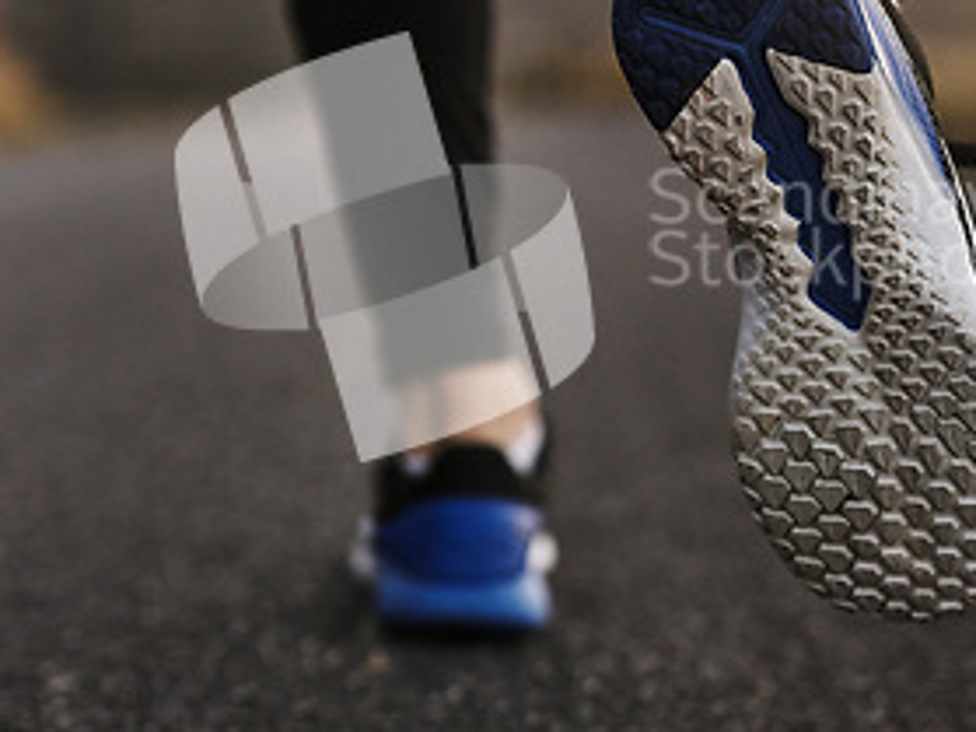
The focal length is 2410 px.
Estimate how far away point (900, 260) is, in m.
0.920
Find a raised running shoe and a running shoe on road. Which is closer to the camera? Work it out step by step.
Raised running shoe: pixel (837, 257), depth: about 93.0 cm
Running shoe on road: pixel (460, 544), depth: about 118.1 cm
Depths: 93.0 < 118.1
Closer: raised running shoe
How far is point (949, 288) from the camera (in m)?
0.920
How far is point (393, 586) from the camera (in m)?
1.197
